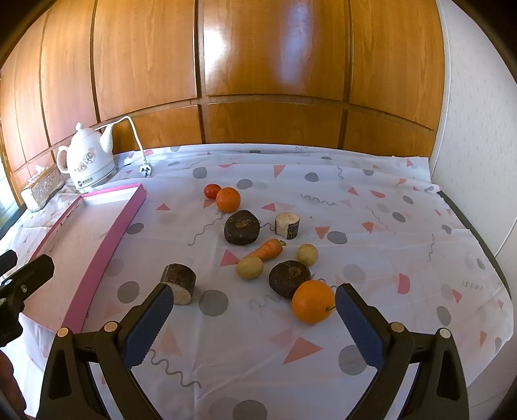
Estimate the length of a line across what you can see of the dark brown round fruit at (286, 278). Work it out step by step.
True size: about 3.9 cm
Edges: (275, 291), (301, 263)
Size in pixels = sqrt((301 - 275)^2 + (291 - 263)^2) = 38 px
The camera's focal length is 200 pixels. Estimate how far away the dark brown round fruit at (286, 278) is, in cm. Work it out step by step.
Distance = focal length * true size / size in pixels = 200 * 3.9 / 38 = 20.5 cm
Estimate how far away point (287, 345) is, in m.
0.150
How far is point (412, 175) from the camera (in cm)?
42.5
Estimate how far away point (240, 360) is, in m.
0.139
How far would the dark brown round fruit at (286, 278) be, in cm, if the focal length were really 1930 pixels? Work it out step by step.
Distance = focal length * true size / size in pixels = 1930 * 3.9 / 38 = 198.1 cm
